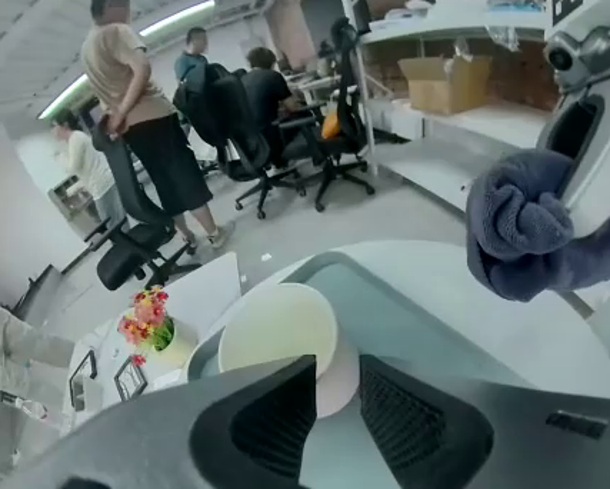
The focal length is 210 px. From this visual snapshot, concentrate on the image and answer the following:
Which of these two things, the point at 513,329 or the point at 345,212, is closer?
the point at 513,329

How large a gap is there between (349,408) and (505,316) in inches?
6.77

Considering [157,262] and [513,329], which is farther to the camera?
[157,262]

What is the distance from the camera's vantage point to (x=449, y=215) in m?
1.102

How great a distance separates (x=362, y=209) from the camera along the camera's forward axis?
137.0 cm

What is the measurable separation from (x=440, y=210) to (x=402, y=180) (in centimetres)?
44.0

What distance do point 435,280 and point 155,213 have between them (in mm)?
1496

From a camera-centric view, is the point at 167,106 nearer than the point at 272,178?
Yes

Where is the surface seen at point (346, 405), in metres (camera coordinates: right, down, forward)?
(0.032, 0.140, 0.158)

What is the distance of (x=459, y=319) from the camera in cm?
16.7

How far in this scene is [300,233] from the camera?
138.1 centimetres

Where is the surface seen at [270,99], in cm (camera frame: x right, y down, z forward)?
(-27.8, -106.6, 143.7)

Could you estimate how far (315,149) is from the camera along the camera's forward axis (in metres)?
1.263

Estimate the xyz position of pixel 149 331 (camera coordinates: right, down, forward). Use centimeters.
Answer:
(-34.9, 18.5, 41.4)

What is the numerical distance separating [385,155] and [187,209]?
57.71 inches

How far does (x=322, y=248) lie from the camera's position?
48.82 inches

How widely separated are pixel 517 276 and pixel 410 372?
3.51 inches

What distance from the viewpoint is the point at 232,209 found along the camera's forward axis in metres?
1.902

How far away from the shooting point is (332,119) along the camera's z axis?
49.18 inches

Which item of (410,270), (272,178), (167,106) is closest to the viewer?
(410,270)

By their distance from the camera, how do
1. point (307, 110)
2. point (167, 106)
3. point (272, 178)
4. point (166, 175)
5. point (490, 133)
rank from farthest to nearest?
point (272, 178) → point (307, 110) → point (166, 175) → point (167, 106) → point (490, 133)

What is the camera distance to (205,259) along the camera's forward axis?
59.53 inches

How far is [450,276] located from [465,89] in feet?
3.105
